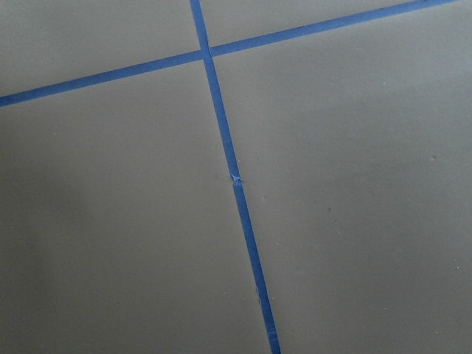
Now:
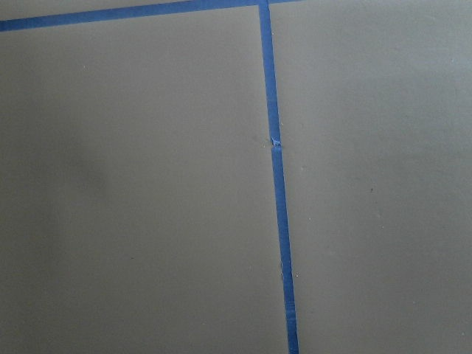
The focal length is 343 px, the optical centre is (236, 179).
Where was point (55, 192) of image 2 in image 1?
[41, 250]
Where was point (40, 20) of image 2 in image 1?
[11, 97]
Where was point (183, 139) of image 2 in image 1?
[151, 187]
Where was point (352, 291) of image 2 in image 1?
[326, 306]
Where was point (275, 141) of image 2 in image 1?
[235, 177]
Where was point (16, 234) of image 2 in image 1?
[9, 294]
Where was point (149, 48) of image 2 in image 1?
[111, 109]
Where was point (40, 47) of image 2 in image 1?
[13, 121]
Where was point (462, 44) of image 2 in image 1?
[391, 68]
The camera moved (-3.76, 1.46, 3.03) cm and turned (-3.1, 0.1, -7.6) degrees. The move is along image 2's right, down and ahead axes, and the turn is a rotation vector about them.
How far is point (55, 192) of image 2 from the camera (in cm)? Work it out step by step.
Match in image 1: (41, 250)
Lens distortion: small
With the camera's turn undone = (41, 250) rotated by (3.1, -0.1, 7.6) degrees = (35, 205)
Disparity in x = 35 - 55 = -20 px
Pixels from centre = 35 - 236 = -201 px
Depth = (focal length * move right - pixels from centre * move ahead) / disparity = (343 * (-3.76) - (-201) * 3.03) / (-20) = (-1289.68 - (-609.03)) / (-20) = -680.65 / (-20) = 34.0 cm
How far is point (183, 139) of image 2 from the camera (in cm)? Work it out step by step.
Match in image 1: (151, 187)
Lens distortion: small
With the camera's turn undone = (151, 187) rotated by (3.1, -0.1, 7.6) degrees = (151, 157)
Disparity in x = 151 - 183 = -32 px
Pixels from centre = 151 - 236 = -85 px
Depth = (focal length * move right - pixels from centre * move ahead) / disparity = (343 * (-3.76) - (-85) * 3.03) / (-32) = (-1289.68 - (-257.55)) / (-32) = -1032.13 / (-32) = 32.3 cm
